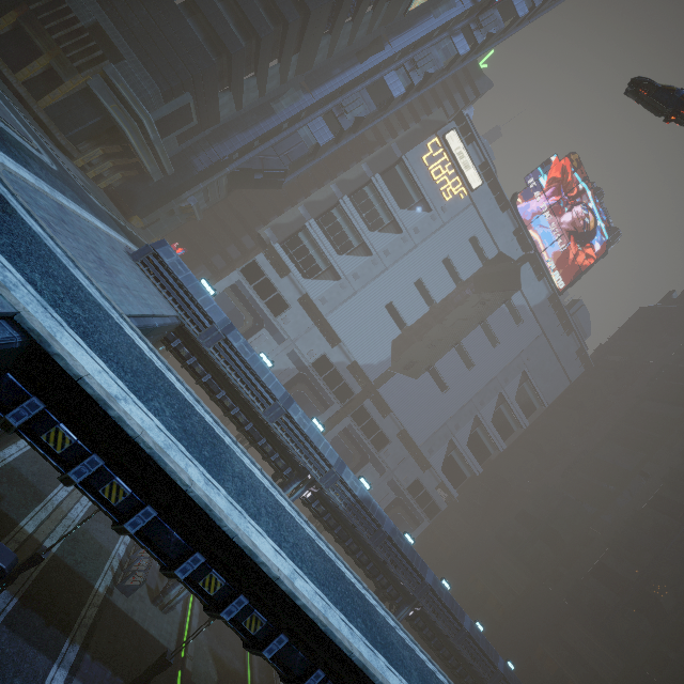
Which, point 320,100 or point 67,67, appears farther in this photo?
point 320,100

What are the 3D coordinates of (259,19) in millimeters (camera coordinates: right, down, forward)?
(-6687, -26013, 27609)

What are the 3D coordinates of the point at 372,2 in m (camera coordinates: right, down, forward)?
(3.10, -34.57, 34.84)

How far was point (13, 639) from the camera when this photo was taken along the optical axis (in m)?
13.5

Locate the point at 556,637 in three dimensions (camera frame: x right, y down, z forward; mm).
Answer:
(25963, 35805, 41438)

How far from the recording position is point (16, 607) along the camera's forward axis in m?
14.4

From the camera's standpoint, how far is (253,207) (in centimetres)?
5944

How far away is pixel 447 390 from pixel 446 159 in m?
35.8

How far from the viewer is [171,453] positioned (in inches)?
247

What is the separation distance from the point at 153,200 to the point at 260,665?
138ft

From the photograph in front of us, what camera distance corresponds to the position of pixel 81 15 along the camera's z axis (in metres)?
23.8

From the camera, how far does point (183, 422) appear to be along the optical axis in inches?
309

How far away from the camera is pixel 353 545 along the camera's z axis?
24359 mm

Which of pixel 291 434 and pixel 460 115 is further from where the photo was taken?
pixel 460 115

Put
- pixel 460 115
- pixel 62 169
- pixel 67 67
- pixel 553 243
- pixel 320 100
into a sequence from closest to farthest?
pixel 62 169
pixel 67 67
pixel 320 100
pixel 460 115
pixel 553 243

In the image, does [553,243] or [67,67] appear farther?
[553,243]

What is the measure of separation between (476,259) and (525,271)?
1008 centimetres

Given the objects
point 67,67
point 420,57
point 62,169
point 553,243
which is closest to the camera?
point 62,169

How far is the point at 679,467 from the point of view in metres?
45.6

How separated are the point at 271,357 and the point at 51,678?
34.7 meters

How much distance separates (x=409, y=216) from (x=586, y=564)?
53.9 m

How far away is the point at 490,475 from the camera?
62938mm

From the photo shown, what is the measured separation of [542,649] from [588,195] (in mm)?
68793
